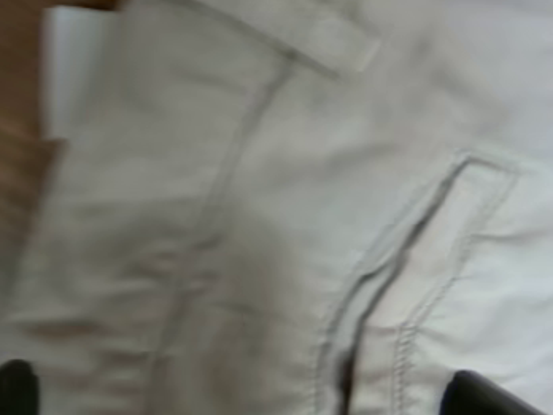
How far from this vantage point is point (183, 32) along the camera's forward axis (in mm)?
138

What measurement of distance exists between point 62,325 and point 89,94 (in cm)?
7.0

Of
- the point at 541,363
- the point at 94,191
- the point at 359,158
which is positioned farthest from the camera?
the point at 541,363

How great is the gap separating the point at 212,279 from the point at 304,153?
0.049m

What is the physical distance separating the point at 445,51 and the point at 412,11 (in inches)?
0.64

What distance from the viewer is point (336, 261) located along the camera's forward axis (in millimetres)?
170

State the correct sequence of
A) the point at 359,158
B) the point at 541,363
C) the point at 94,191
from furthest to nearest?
the point at 541,363
the point at 359,158
the point at 94,191

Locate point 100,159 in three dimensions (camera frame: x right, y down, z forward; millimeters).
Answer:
(-49, -13, 141)

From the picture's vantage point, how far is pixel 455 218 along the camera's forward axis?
176 millimetres

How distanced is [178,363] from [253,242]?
48mm

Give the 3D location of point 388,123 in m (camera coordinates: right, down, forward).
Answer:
(0.034, -0.026, 0.162)

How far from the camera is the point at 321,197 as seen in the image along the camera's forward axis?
16.3 cm

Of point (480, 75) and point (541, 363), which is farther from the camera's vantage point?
point (541, 363)

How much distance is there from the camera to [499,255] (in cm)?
18.4

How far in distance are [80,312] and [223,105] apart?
75 millimetres

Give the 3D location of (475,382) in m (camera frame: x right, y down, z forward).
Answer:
(0.032, 0.029, 0.086)

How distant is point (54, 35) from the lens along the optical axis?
0.137m

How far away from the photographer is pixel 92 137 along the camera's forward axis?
139 mm

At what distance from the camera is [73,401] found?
0.162m

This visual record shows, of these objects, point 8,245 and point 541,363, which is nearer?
point 8,245

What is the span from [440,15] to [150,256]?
0.113 meters

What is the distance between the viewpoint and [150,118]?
0.463 ft
